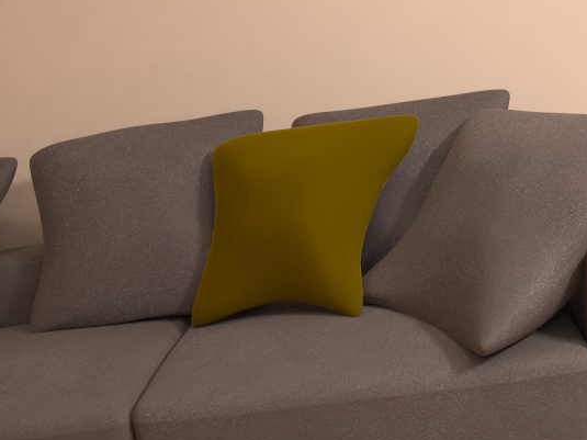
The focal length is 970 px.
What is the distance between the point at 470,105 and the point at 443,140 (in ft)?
0.40

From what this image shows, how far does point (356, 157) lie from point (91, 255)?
0.86 metres

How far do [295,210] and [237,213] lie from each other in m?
0.20

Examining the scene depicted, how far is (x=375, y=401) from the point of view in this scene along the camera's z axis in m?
2.08

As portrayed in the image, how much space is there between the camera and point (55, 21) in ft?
11.3

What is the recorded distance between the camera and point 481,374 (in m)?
2.06

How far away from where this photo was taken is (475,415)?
2.07 m

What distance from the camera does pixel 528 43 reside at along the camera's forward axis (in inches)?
131

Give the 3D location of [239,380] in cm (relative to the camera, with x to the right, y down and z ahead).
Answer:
(-12, 36, 220)

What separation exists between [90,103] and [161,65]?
30 cm

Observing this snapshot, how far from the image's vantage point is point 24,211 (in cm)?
360

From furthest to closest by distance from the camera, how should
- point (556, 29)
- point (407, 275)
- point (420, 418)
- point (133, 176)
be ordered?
point (556, 29) → point (133, 176) → point (407, 275) → point (420, 418)

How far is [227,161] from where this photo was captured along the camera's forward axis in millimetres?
2743

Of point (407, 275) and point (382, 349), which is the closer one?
point (382, 349)

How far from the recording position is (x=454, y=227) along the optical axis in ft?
7.51

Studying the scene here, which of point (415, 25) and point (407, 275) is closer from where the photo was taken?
point (407, 275)

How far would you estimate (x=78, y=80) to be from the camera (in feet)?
11.4

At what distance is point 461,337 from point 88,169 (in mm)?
1328

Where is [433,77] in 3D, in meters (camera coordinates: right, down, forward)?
(0.48, -0.48, 3.38)

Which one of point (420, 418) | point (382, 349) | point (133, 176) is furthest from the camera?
point (133, 176)

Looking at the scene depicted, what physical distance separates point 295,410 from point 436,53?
1665mm

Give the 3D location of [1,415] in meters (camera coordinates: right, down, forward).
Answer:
(-0.68, 0.46, 2.23)

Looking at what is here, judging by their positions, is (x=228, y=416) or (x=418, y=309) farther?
(x=418, y=309)
